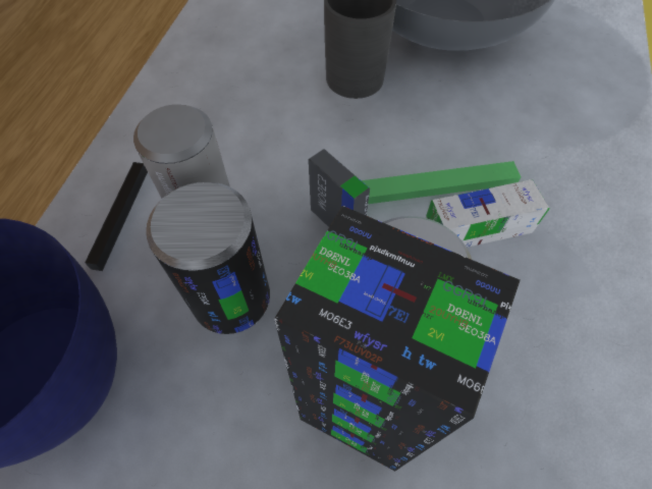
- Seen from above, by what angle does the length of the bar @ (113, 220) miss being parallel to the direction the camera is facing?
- ~10 degrees
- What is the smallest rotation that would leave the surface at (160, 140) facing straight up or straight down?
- ~0 degrees
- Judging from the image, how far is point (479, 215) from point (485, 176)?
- ~7.5 centimetres
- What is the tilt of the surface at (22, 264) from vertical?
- ~9 degrees
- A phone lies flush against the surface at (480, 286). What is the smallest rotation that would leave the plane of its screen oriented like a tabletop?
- ~0 degrees
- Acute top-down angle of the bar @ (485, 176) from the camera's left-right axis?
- ~9 degrees
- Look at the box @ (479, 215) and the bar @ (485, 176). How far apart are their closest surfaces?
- ~2.4 centimetres
